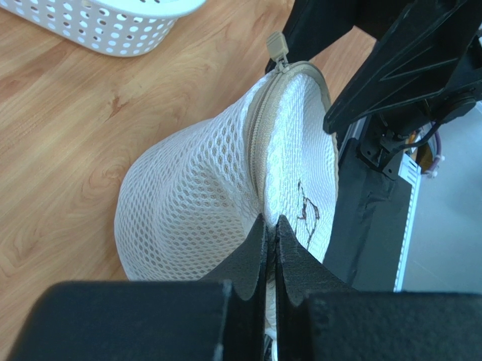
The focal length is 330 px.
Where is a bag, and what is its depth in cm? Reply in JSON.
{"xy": [243, 166], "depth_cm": 14.3}
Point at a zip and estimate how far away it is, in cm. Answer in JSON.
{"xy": [261, 111], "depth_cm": 14.4}
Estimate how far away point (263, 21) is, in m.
0.43
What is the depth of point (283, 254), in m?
0.10
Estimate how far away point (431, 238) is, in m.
0.44
